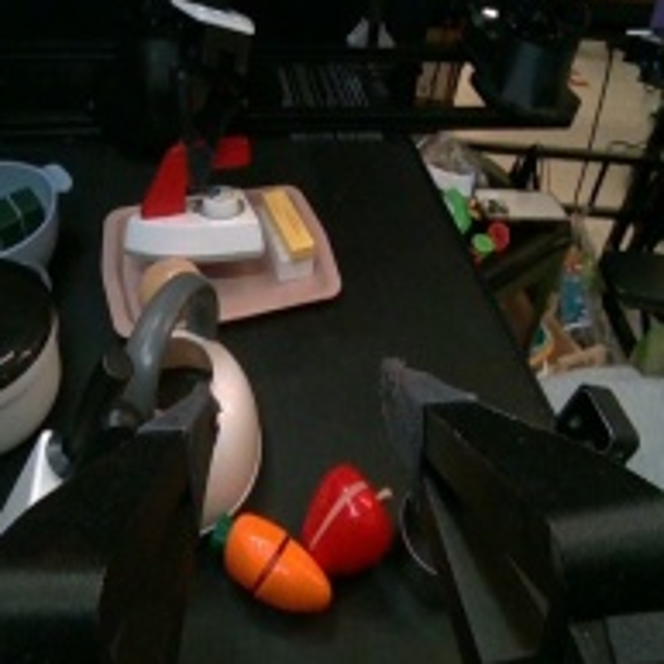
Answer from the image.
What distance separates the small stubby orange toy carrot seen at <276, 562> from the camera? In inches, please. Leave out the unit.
13.5

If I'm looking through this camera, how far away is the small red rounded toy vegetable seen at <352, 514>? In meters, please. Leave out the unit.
0.355

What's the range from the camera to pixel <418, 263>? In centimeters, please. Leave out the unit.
57.8

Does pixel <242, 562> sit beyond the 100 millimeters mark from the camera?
yes

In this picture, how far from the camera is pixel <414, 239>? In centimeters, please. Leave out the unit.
60.0

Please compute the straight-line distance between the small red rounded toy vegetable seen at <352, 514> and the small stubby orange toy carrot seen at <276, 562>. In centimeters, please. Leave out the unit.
5.4

